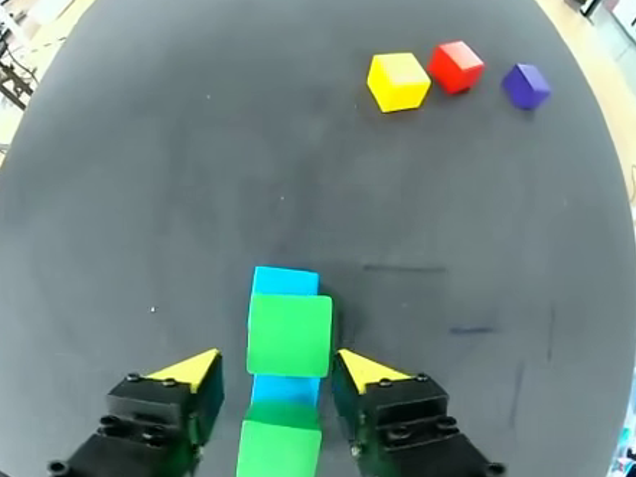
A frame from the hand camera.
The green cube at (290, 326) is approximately 2.9cm in width.
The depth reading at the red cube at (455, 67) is 17.1cm.
